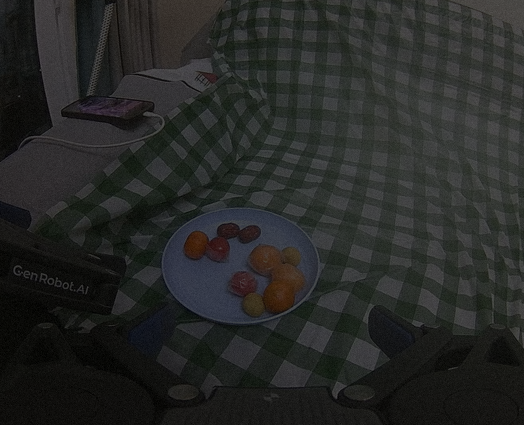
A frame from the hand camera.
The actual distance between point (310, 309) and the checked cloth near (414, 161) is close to 409 millimeters.
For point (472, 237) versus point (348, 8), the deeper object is point (348, 8).
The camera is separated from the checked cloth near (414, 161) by 560 millimeters.
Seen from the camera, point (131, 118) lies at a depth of 388 millimeters.
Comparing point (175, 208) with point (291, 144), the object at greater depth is point (291, 144).
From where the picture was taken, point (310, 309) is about 339 millimeters away.
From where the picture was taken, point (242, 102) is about 614 millimeters away.
